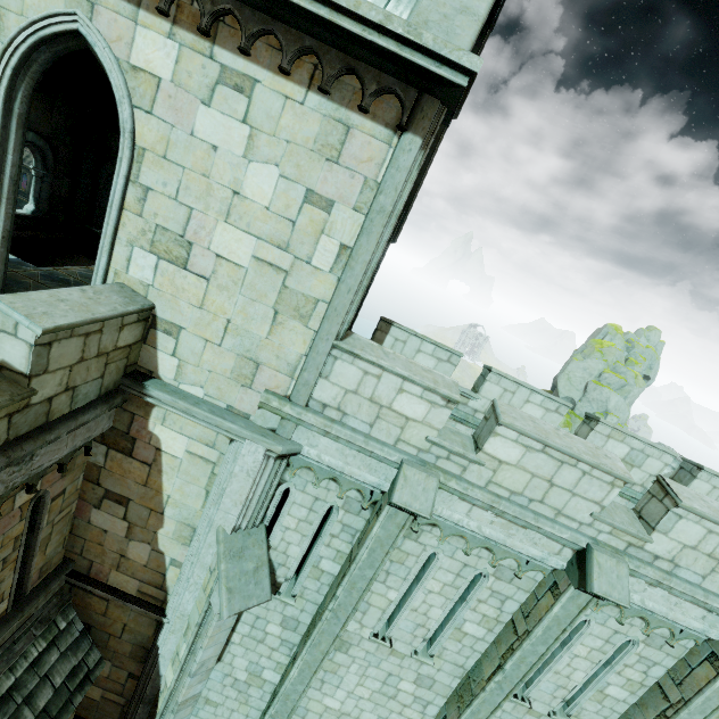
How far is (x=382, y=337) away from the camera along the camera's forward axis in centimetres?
904

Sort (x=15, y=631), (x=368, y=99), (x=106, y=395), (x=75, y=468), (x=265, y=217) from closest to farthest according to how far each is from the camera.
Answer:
(x=368, y=99), (x=265, y=217), (x=106, y=395), (x=75, y=468), (x=15, y=631)

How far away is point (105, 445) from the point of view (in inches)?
260

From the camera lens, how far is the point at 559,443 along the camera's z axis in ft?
19.1

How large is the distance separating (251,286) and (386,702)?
9.18 meters

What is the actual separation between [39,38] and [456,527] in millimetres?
9630

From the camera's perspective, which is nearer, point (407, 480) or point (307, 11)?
point (307, 11)

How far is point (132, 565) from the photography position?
7.37 m

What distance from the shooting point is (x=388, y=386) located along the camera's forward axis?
5802 millimetres

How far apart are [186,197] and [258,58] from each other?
80.6 inches

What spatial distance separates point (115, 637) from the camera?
800 centimetres

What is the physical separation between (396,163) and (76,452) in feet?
22.1

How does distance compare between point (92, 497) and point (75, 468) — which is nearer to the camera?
point (75, 468)

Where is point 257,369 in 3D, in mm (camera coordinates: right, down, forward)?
(-1658, 156, 5922)

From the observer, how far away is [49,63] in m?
5.14

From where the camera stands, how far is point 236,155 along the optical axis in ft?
16.6

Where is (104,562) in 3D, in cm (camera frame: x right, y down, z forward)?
(-520, 413, 741)

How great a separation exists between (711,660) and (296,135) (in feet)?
36.7

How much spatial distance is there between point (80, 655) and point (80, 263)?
1069 cm

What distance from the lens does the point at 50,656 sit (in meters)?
6.95

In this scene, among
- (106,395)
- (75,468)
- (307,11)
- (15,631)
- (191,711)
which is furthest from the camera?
(191,711)

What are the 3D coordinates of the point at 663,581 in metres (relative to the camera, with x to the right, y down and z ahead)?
(5.11, 3.74, 6.13)

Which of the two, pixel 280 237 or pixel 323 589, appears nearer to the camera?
pixel 280 237
